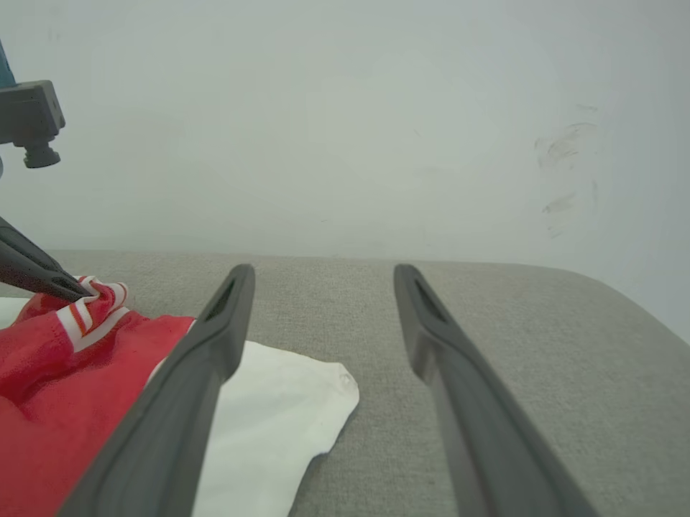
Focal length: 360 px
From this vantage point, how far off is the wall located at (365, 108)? about 0.50 metres
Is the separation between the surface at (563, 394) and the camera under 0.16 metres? no
